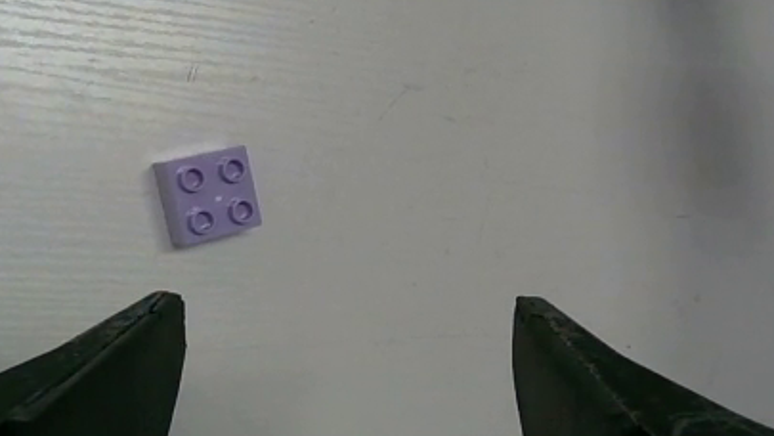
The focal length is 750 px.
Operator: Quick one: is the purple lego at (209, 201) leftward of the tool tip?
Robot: yes
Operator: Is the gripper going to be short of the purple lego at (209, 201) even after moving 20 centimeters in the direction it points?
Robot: no
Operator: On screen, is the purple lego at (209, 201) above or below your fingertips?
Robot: above
